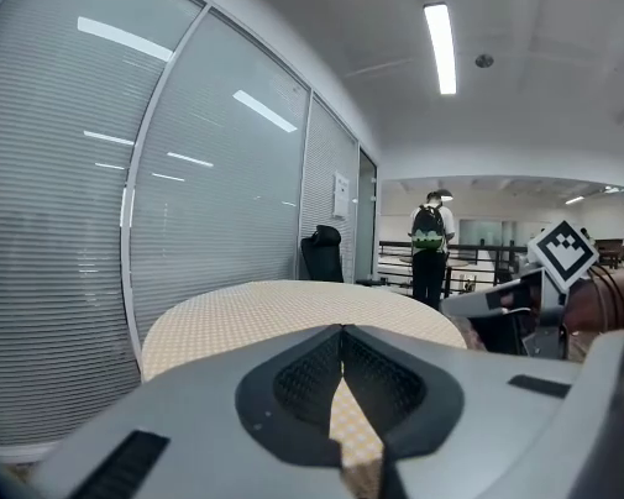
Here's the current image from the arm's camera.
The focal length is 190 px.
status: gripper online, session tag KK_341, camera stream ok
**Question:** How far back from the lens is the standing person at (431, 247), in feet? Tell me briefly.
**Answer:** Estimated at 5.3ft.

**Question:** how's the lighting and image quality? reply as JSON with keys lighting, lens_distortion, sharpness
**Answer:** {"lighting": "bright indoor overhead lights", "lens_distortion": "strong wide-angle", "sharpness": "slightly soft"}

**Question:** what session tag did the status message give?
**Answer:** KK_341

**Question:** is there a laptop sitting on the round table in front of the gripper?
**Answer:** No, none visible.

**Question:** Between the spot at (323, 252) and the point at (211, 227), what's the distance, in feet? Tell me briefly.
**Answer:** approx 2.8ft

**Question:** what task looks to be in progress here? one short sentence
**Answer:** No clear task yet; the gripper is just held over a table with its jaws closed or nearly so.

